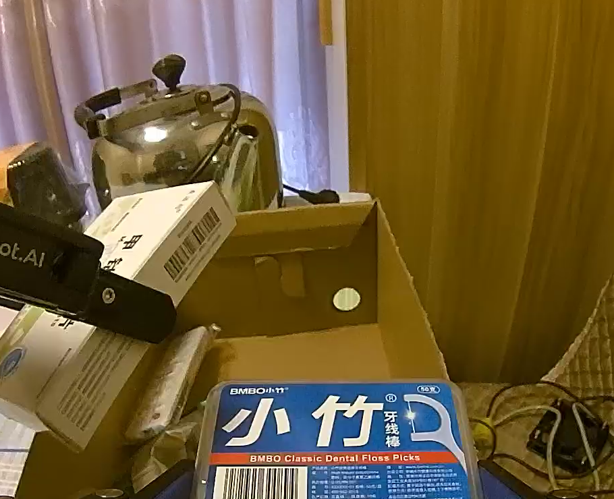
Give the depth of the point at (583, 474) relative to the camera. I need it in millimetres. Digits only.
616
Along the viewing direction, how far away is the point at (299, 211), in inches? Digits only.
16.4
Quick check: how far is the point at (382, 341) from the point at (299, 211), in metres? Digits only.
0.142
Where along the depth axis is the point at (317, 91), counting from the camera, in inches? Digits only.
58.6
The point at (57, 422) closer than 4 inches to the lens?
no
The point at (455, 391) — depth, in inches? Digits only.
5.2
